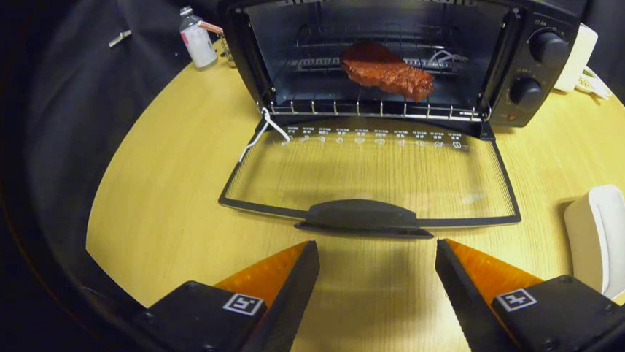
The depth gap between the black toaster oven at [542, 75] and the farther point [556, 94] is 10.8 centimetres.
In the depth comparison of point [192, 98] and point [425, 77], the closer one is point [425, 77].
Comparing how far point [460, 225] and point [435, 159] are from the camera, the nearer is point [460, 225].
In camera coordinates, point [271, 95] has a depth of 25.4 centimetres.
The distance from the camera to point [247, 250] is 22.2 centimetres.
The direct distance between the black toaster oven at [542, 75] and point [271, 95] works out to 28.3 centimetres.
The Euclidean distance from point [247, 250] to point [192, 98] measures 36.4 centimetres.
